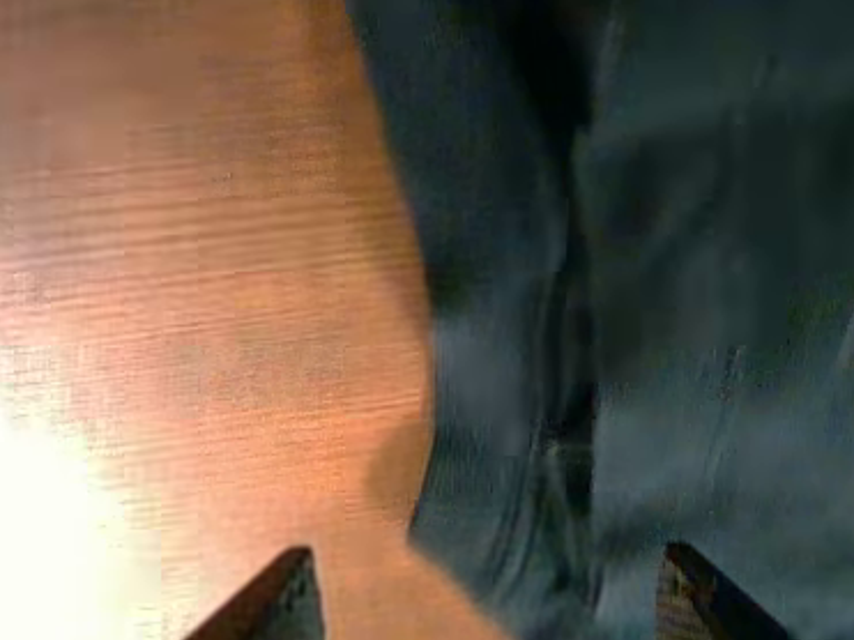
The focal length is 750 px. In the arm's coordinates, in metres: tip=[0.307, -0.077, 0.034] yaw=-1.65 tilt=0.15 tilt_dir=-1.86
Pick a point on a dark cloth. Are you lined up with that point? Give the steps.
Dark cloth: at (806, 136)
Spot straight below the gripper: (453, 385)
Gap right in the picture ≈ 0.061 m
Gap up in the picture ≈ 0.044 m
Picture right, in the arm's axes = (cos(yaw), sin(yaw)) = (cos(-1.65), sin(-1.65)) = (-0.079, -0.997)
Picture up, in the arm's axes = (-sin(yaw), cos(yaw)) = (0.997, -0.079)
Move = gap right · picture right + gap up · picture up = 0.061 · (-0.079, -0.997) + 0.044 · (0.997, -0.079) = (0.039, -0.064) m
Goal = tip + move = (0.307, -0.077) + (0.039, -0.064) = (0.346, -0.141) m
Length of the move = √(0.039² + (-0.064)²) = 0.075 m
Lined up (within 0.02 m)? 0.075 ≥ 0.02, so no
